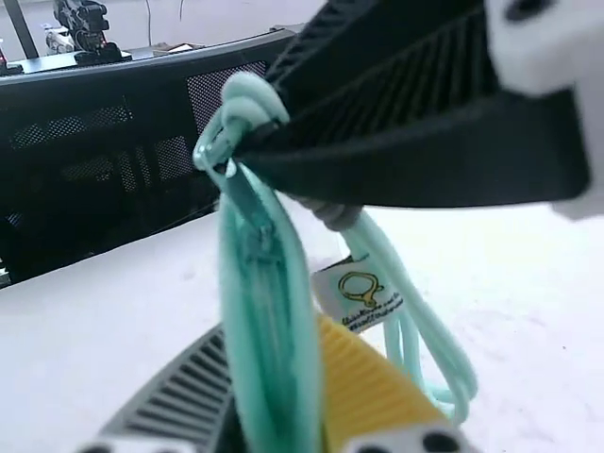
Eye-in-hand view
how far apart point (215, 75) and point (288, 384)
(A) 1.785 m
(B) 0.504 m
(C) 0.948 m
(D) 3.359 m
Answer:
B
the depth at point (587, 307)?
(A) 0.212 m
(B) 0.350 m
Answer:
B
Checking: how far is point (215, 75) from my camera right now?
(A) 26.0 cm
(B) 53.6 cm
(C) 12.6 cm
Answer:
B
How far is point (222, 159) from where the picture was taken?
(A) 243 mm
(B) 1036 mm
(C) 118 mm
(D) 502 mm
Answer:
C
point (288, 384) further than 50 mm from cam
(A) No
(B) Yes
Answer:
B
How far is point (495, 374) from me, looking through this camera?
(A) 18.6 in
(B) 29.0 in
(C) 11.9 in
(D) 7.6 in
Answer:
C
